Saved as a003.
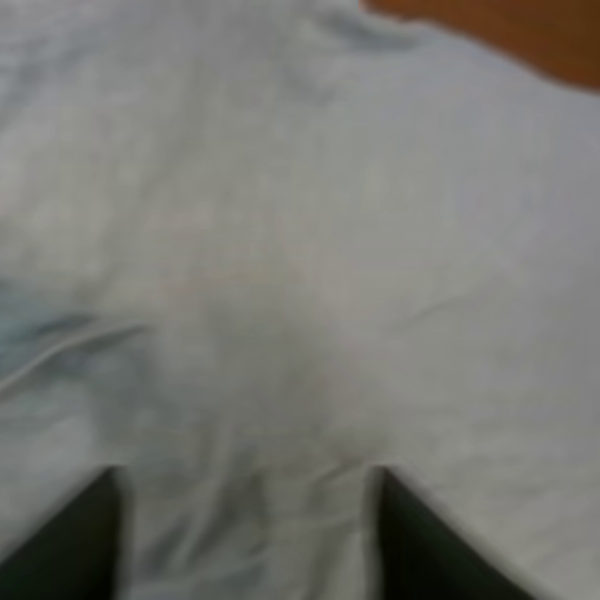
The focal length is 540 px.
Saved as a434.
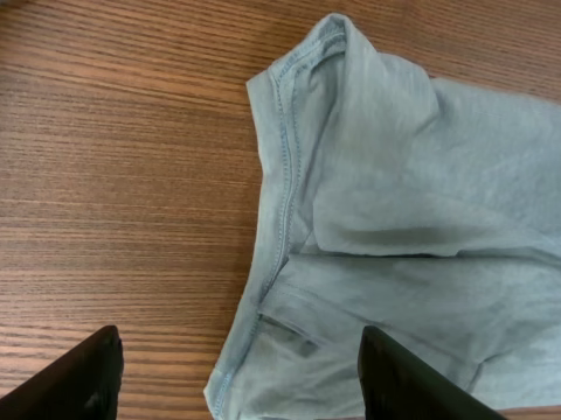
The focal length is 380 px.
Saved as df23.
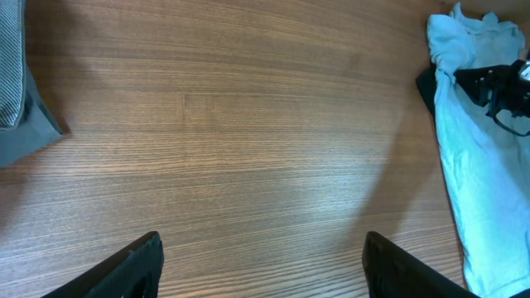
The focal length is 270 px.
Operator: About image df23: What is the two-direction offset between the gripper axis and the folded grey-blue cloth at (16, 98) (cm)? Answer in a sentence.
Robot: The lateral and vertical move bringing the gripper in line with the folded grey-blue cloth at (16, 98) is 22.0 cm left and 0.9 cm up.
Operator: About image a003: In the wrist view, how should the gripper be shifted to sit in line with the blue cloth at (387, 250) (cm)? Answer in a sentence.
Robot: The planar move that aligns the end effector with the blue cloth at (387, 250) is 5.0 cm right and 0.1 cm up.
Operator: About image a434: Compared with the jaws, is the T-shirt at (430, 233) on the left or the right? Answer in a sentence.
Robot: The T-shirt at (430, 233) lies to the gripper's right.
